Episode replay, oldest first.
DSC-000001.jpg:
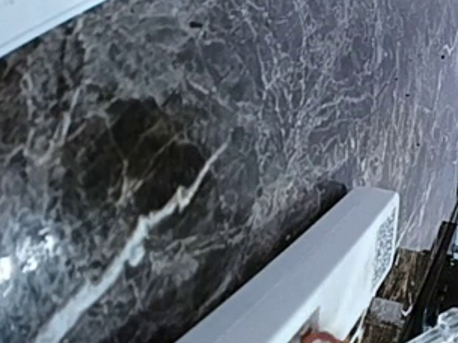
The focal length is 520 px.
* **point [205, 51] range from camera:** 11.0 cm
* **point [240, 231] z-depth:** 13.4 cm
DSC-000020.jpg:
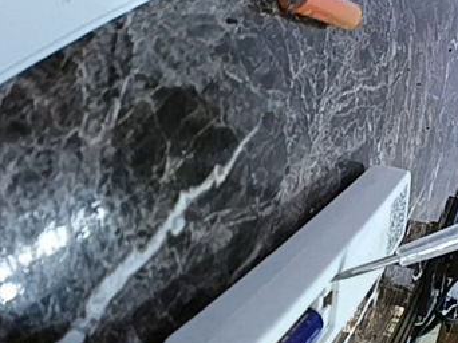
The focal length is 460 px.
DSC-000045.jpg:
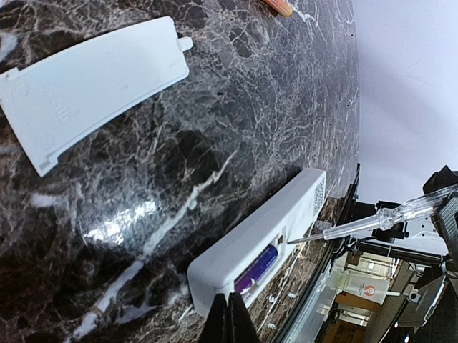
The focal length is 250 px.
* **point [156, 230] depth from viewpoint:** 8.6 cm
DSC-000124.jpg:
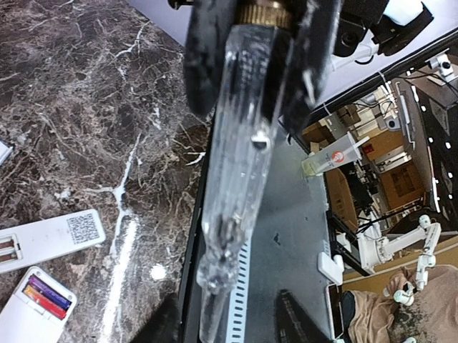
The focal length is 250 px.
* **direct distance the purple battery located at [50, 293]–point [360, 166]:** 396.5 cm
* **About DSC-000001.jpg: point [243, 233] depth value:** 13.6 cm
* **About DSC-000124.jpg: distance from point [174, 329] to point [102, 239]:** 17.1 cm
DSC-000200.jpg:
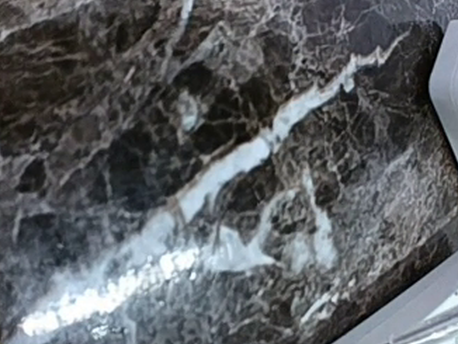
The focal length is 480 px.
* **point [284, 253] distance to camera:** 10.3 cm
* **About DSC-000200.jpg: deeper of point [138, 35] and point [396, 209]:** point [396, 209]
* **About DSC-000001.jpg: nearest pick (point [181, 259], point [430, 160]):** point [181, 259]
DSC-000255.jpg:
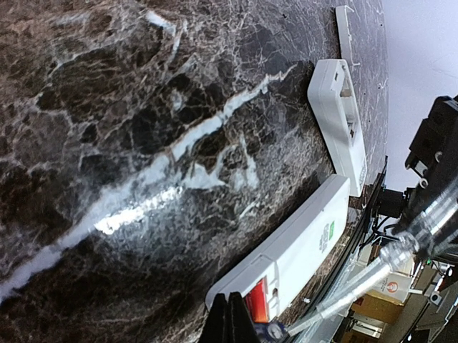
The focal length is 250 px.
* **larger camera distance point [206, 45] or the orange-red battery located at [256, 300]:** the orange-red battery located at [256, 300]
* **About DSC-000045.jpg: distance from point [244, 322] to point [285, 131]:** 13.1 cm
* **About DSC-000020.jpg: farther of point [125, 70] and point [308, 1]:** point [308, 1]
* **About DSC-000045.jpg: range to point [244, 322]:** 6.8 cm
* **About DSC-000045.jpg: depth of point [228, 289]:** 9.2 cm
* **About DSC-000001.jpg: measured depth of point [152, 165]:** 10.0 cm
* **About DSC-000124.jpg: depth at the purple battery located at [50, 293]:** 16.0 cm
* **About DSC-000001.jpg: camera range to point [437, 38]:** 38.0 cm
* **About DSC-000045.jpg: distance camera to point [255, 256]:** 10.7 cm
